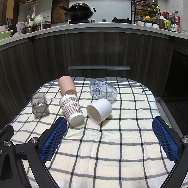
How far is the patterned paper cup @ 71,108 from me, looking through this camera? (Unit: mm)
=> That's 308 millimetres.
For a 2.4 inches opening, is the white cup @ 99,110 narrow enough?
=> No.
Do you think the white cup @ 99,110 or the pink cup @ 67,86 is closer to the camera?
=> The closer one is the white cup.
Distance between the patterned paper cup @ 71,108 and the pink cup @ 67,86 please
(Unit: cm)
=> roughly 14.4 centimetres
